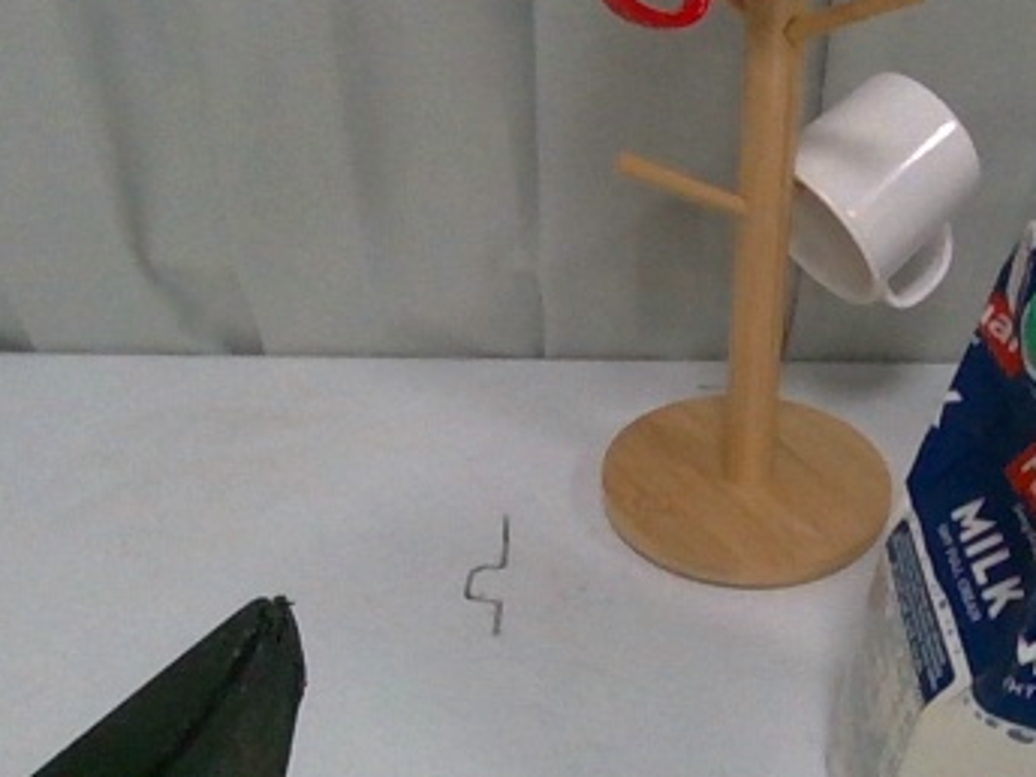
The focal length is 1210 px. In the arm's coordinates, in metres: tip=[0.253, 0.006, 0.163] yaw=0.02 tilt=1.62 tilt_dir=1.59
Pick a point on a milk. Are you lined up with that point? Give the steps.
Milk: at (1007, 582)
Spot straight below the gripper: below the image
Error right in the image: about 0.079 m
Error up in the image: about 0.149 m
Image right, in the arm's axes = (cos(yaw), sin(yaw)) = (cos(0.02), sin(0.02)) = (1.000, 0.020)
Image up, in the arm's axes = (-sin(yaw), cos(yaw)) = (-0.020, 1.000)
Move = error right * image right + error up * image up = 0.079 * (1.000, 0.020) + 0.149 * (-0.020, 1.000) = (0.076, 0.151) m
Target = tip + move = (0.253, 0.006) + (0.076, 0.151) = (0.329, 0.157) m
Distance to move = sqrt(0.076^2 + 0.151^2) = 0.169 m
Lined up (within 0.02 m)? 0.169 >= 0.02, so no
